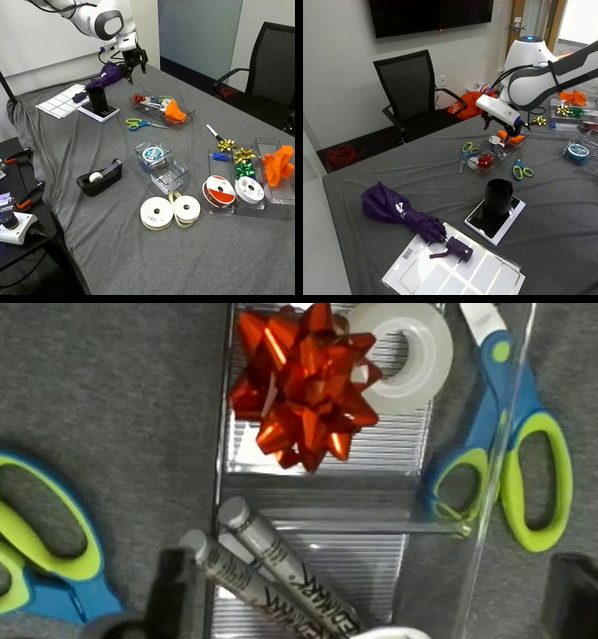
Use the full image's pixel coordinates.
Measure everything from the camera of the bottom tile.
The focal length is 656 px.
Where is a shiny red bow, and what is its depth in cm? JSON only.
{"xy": [308, 388], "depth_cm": 24.6}
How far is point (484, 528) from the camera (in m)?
0.355
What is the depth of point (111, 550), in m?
0.332
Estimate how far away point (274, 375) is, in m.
0.252
